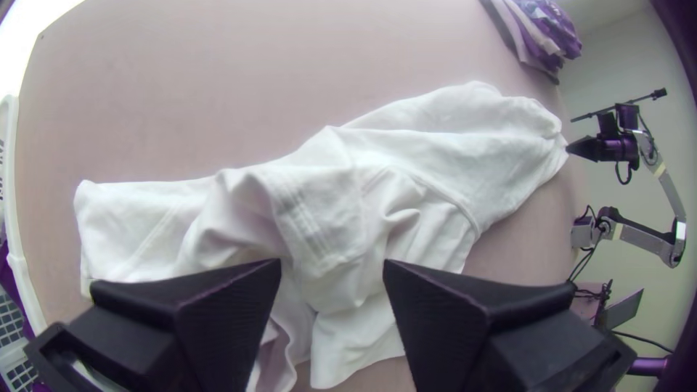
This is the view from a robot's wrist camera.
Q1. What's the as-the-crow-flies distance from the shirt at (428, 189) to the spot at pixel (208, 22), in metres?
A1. Around 0.259 m

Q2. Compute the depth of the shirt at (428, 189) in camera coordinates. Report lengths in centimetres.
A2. Around 16.7 cm

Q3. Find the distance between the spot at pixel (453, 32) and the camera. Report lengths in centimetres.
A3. Around 30.0 cm

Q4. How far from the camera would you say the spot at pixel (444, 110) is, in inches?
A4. Around 8.4 in

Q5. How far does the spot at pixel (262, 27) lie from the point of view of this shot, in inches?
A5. Around 7.9 in

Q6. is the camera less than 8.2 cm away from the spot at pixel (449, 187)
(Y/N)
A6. N

